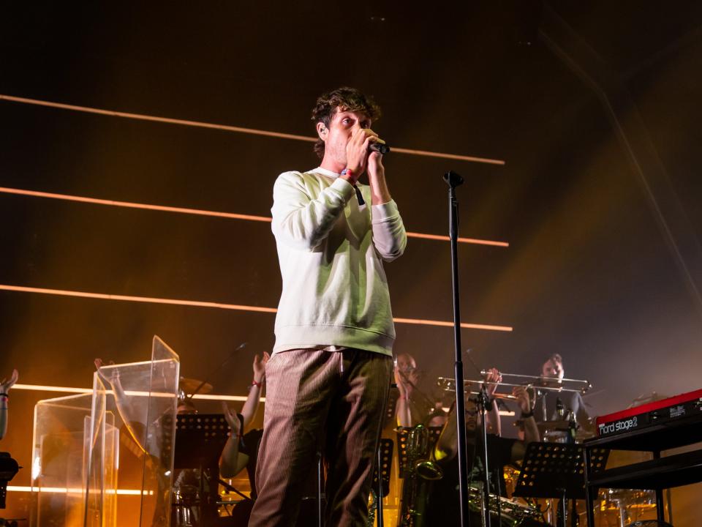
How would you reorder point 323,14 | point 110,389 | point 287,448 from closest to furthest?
point 287,448, point 110,389, point 323,14

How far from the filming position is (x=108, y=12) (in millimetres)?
6312

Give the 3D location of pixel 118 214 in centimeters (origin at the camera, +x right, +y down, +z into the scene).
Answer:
(-189, -40, 664)

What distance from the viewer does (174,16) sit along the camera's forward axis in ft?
20.8

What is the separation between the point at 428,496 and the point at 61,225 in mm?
3522

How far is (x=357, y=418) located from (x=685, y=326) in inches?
202

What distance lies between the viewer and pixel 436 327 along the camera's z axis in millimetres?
7301

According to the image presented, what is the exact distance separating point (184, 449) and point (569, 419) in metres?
3.03

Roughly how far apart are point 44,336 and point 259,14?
3.00 m

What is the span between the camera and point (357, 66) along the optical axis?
22.4 ft

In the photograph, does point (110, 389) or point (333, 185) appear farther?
point (110, 389)

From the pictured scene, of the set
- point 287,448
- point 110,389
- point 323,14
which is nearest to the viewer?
point 287,448

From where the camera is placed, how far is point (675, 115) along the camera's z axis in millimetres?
6195

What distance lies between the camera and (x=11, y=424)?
6254 millimetres

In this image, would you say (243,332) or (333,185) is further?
(243,332)

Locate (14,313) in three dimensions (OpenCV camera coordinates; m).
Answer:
(-2.59, 0.39, 6.29)

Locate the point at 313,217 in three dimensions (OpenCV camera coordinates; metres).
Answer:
(-0.10, -0.12, 2.14)

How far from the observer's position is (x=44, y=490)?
539 centimetres

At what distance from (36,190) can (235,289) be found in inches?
68.8

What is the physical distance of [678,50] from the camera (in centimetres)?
600

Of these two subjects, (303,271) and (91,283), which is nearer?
(303,271)

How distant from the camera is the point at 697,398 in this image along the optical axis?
8.96ft

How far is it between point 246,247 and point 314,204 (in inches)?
189
